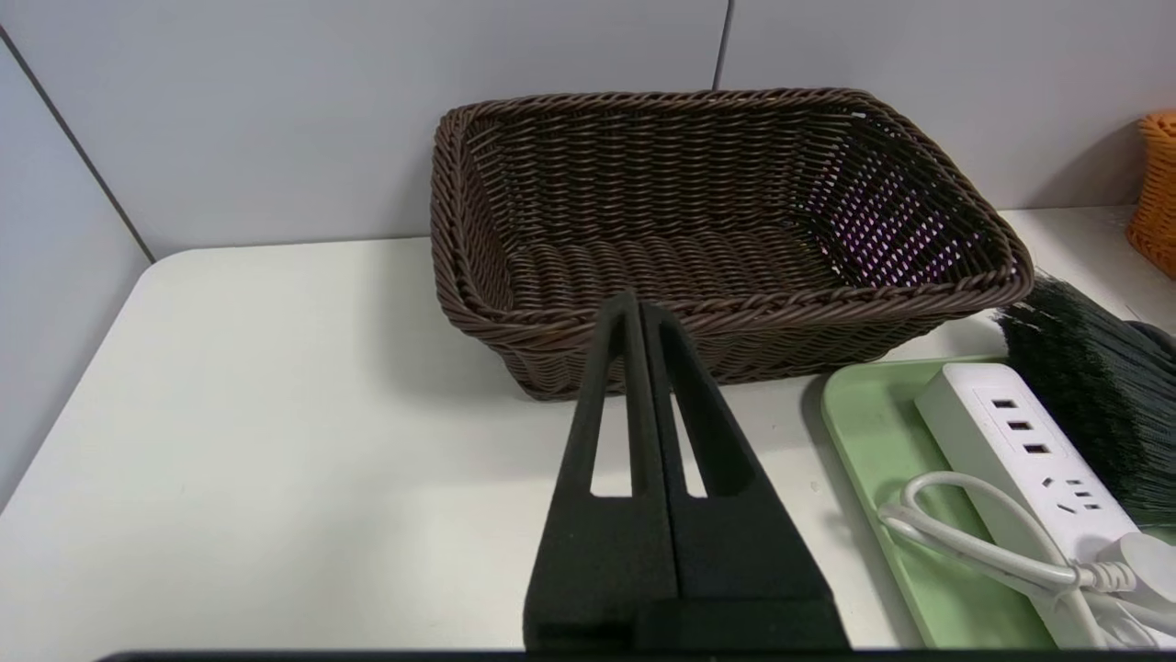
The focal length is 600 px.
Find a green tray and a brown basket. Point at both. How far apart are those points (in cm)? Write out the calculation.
Green tray: at (974, 614), depth ≈ 26.9 cm
Brown basket: at (769, 205), depth ≈ 44.2 cm
Offset across the image ≈ 22.9 cm
Depth offset = 44.2 − 26.9 = 17.3 cm
Straight-line distance = √(offset across the image² + depth offset²) = √(22.9² + 17.3²) = 28.7 cm
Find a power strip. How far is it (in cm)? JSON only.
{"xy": [1006, 447], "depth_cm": 29.2}
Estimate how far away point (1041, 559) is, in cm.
25.5
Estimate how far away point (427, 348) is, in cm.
37.5
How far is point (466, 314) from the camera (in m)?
0.258
